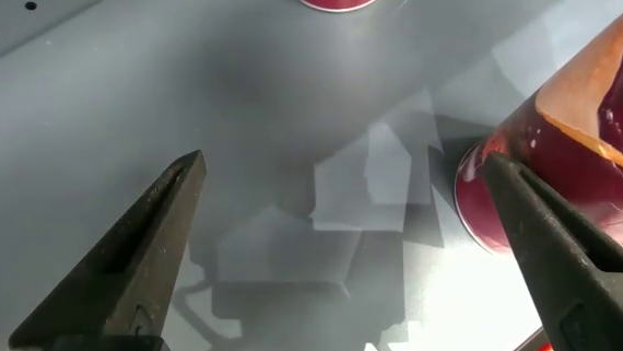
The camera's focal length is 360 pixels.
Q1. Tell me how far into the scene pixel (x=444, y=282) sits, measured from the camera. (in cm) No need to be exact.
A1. 16

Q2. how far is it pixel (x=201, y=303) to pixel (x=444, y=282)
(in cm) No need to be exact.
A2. 11

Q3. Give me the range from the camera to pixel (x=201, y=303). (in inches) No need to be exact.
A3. 6

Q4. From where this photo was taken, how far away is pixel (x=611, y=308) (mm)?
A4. 68

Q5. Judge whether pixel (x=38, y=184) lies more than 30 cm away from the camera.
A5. no

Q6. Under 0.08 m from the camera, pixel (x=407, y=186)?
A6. no

